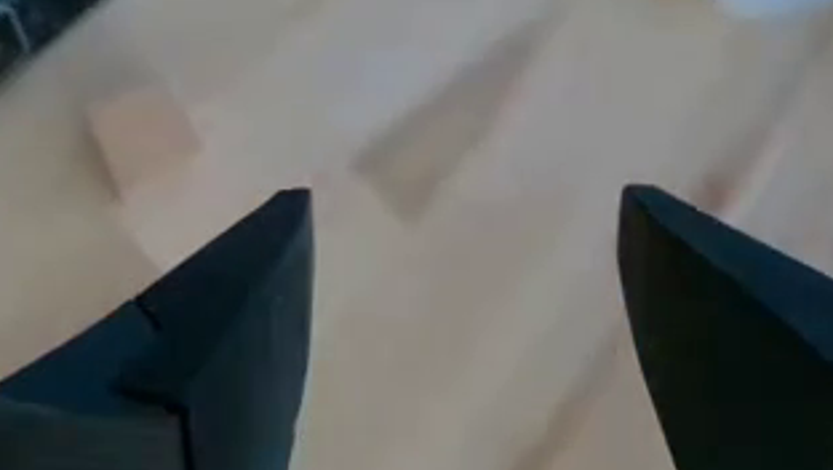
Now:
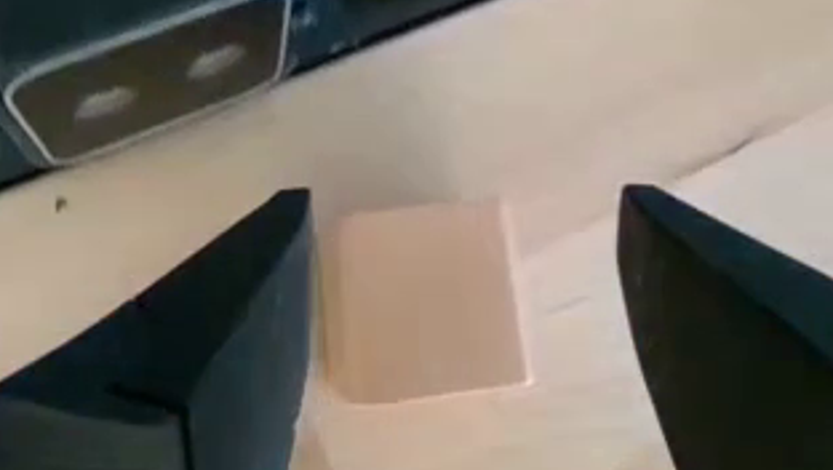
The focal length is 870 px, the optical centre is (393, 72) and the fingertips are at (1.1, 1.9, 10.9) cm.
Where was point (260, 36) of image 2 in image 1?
[5, 34]
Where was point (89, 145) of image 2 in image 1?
out of view
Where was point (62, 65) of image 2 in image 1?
out of view
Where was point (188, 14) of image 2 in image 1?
out of view
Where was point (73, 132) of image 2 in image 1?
out of view
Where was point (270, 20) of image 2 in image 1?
[6, 24]
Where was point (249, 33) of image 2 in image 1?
out of view
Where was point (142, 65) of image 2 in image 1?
out of view
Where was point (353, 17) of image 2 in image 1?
[60, 4]
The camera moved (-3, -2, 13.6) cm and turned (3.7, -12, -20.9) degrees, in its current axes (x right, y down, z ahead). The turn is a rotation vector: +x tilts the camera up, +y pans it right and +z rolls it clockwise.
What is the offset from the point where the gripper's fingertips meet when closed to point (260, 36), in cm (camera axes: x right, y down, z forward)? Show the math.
Match in image 1: (5, 34)
Lens distortion: too large to triangulate
Depth by eye ≈ 13.5 cm
Right of the camera = (x − centre x) × depth / focal length = (260 − 393) × 13.5 / 870 = -2.1 cm
Down from the camera = (y − centre y) × depth / focal length = (36 − 72) × 13.5 / 870 = -0.6 cm
Offset = (right, down, depth) − fingertips = (-2.1, -0.6, 13.5) − (1.1, 1.9, 10.9) = (-3.2, -2.5, 2.6) cm
Between the fingers? no
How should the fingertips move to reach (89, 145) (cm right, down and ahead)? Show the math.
Match in image 1: out of view, so can't triangulate
Depth by eye ≈ 14.2 cm
Right of the camera = (x − centre x) × depth / focal length = (89 − 393) × 14.2 / 870 = -5.0 cm
Down from the camera = (y − centre y) × depth / focal length = (145 − 72) × 14.2 / 870 = 1.2 cm
Offset = (right, down, depth) − fingertips = (-5.0, 1.2, 14.2) − (1.1, 1.9, 10.9) = (-6.1, -0.7, 3.3) cm
Between the fingers? no
